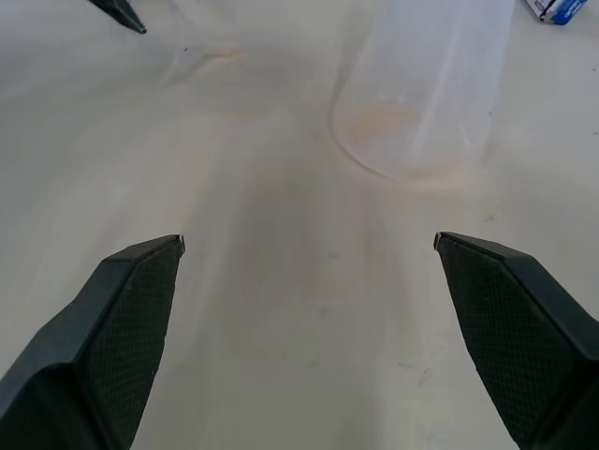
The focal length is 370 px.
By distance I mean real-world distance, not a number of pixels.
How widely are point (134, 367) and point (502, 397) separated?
0.235 feet

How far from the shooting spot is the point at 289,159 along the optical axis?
0.212 metres

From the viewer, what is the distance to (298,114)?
0.795ft

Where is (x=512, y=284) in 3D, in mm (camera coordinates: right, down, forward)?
(42, 12, 70)

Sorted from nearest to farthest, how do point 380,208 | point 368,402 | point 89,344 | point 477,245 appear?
point 89,344
point 477,245
point 368,402
point 380,208

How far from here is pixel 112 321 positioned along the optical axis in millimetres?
63

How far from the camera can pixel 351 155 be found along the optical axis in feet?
0.718

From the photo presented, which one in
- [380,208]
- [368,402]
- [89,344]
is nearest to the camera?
[89,344]

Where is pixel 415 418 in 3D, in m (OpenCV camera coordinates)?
(0.040, 0.064, 0.121)

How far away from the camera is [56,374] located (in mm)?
55

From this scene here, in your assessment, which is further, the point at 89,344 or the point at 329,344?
the point at 329,344

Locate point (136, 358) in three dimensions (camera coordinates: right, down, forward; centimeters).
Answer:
(-3.0, 2.6, 7.0)

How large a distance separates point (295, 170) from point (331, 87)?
96mm

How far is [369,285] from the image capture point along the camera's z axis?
0.158 m

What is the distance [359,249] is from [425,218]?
4.2 cm

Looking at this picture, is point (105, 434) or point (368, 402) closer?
point (105, 434)

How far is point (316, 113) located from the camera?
0.803 feet

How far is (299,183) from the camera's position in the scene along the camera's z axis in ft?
0.652

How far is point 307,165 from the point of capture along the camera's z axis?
8.26 inches

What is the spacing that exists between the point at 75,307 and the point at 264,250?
107 millimetres

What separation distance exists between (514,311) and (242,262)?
112mm

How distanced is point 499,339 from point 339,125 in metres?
0.186

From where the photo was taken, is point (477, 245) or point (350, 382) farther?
point (350, 382)
